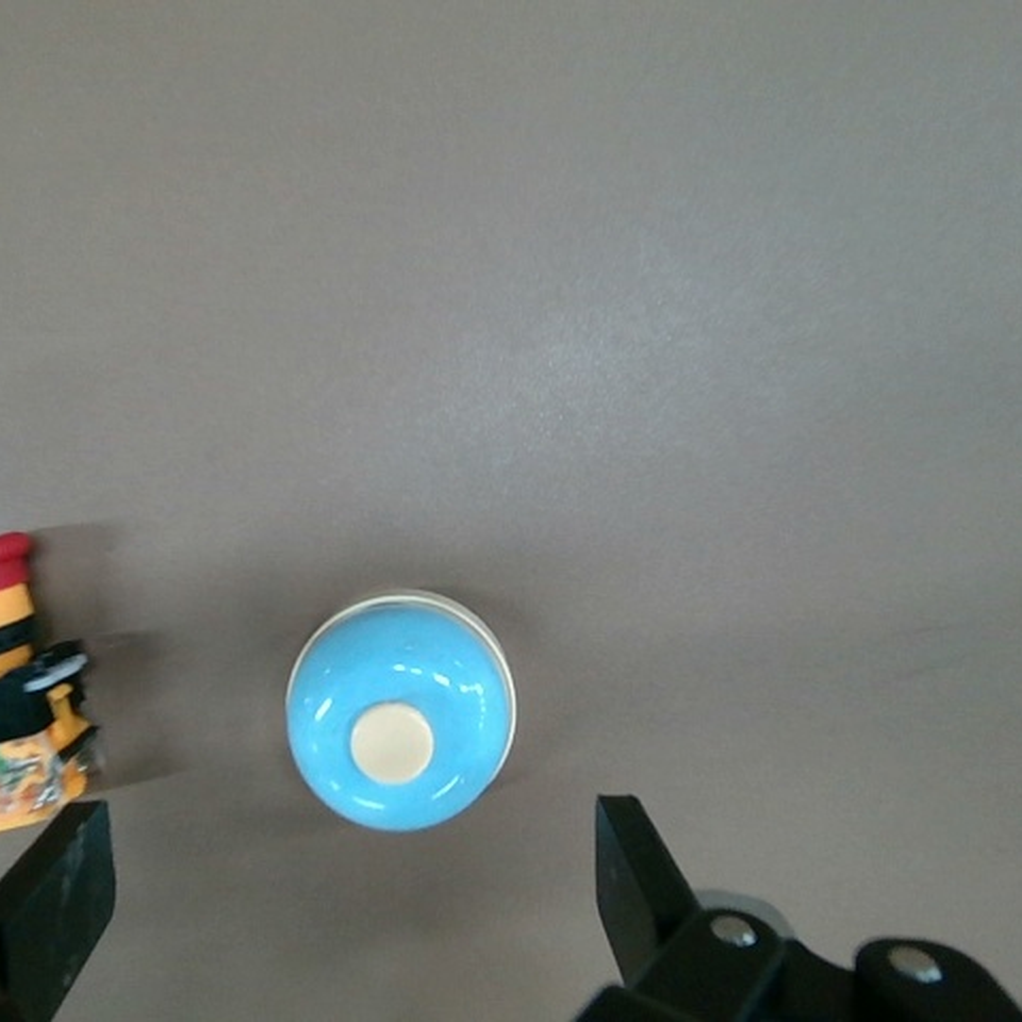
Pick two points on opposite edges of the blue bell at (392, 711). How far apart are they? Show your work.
Actual span ≈ 5.9 cm
Opposite edges: (288, 711), (514, 711)
Span in the image = 514 − 288 = 226 px
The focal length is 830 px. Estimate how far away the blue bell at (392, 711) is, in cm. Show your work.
Distance = focal length × actual span / span in the image = 830 × 5.9 / 226 = 21.7 cm
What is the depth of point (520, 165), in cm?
23.1
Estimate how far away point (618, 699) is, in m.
0.236
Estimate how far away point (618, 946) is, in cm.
13.2
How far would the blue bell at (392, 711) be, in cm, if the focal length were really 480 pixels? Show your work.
Distance = focal length × actual span / span in the image = 480 × 5.9 / 226 = 12.5 cm
